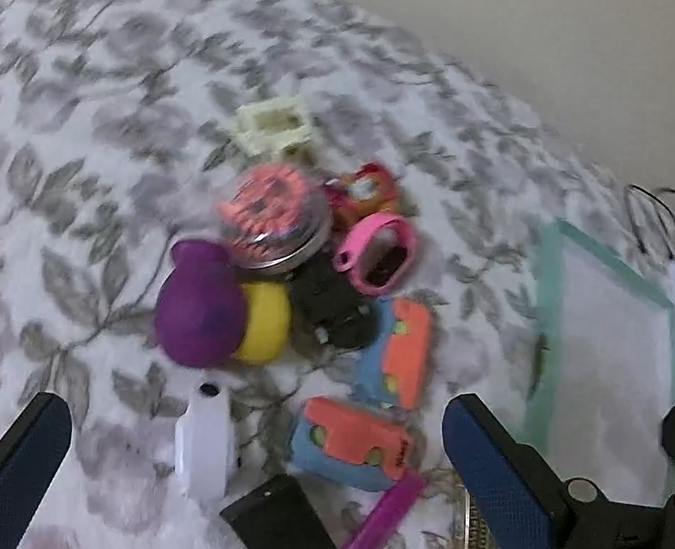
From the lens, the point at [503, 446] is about 8.6 cm away.
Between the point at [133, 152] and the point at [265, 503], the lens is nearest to the point at [265, 503].
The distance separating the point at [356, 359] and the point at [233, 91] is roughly 23.3 cm.
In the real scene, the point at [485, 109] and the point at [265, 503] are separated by 44.2 cm, point to point.
